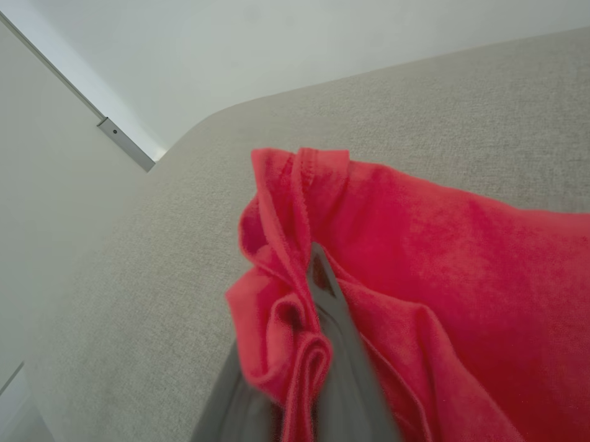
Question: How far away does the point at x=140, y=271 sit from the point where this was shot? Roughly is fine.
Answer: Roughly 29cm

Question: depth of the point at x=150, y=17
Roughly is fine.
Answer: Roughly 65cm

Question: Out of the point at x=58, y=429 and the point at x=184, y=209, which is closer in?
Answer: The point at x=58, y=429

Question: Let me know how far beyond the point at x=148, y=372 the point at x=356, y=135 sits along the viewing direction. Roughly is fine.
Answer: Roughly 6cm

